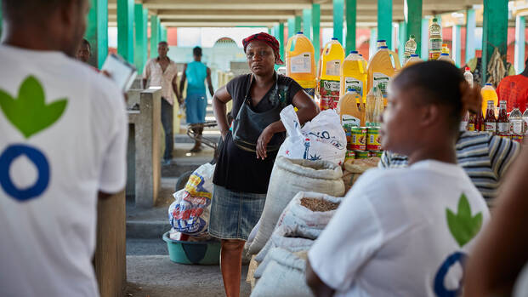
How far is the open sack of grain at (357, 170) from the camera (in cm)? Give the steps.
Endpoints: (345, 188), (380, 158)
Actual span ~ 27.3 cm
Span in the image = sqrt((380 - 345)**2 + (188 - 158)**2) = 46 px
Focal length ~ 610 px
Distance = focal length * actual span / span in the image = 610 * 27.3 / 46 = 362.0 cm
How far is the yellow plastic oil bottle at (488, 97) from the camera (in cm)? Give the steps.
Endpoints: (484, 85), (485, 115)
Actual span ~ 22.8 cm
Span in the image = sqrt((485 - 484)**2 + (115 - 85)**2) = 30 px
Distance = focal length * actual span / span in the image = 610 * 22.8 / 30 = 463.6 cm
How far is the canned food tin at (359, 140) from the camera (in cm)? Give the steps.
Endpoints: (358, 126), (358, 151)
Actual span ~ 14.7 cm
Span in the image = 151 - 126 = 25 px
Distance = focal length * actual span / span in the image = 610 * 14.7 / 25 = 358.7 cm
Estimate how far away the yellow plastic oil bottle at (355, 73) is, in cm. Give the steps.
Endpoints: (351, 51), (364, 102)
Actual span ~ 37.5 cm
Span in the image = sqrt((364 - 351)**2 + (102 - 51)**2) = 53 px
Distance = focal length * actual span / span in the image = 610 * 37.5 / 53 = 431.6 cm
